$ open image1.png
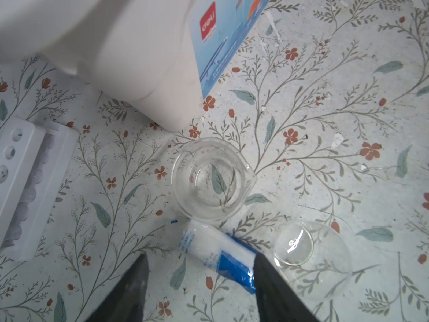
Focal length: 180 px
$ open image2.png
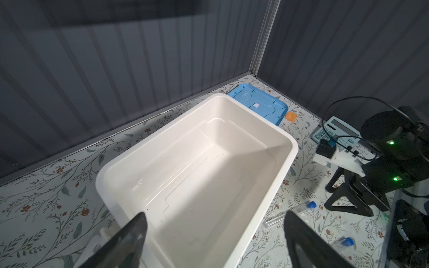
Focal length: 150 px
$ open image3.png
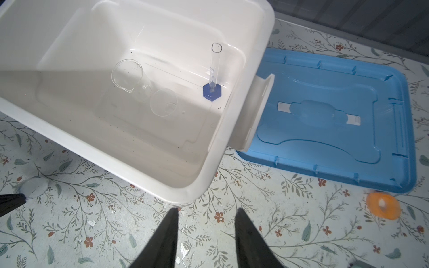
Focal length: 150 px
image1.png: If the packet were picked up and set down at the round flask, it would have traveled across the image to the right.
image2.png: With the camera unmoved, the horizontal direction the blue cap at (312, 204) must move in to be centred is left.
